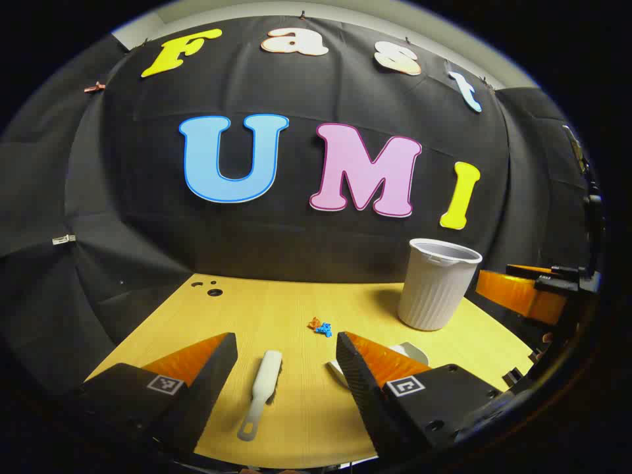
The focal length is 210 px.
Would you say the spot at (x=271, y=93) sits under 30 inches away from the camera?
Yes.
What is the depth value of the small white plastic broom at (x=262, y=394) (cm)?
22.2 centimetres.
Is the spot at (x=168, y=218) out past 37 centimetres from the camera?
Yes.
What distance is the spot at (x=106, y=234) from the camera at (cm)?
46.0 centimetres.
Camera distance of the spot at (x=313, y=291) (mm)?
685 millimetres.
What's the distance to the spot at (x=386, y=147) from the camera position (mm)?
605 millimetres.
